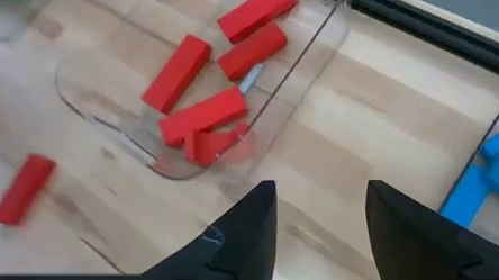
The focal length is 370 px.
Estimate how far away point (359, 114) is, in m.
0.36
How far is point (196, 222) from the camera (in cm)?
35.8
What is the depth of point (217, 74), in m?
0.40
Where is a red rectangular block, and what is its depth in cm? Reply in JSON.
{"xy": [265, 43], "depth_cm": 38.3}
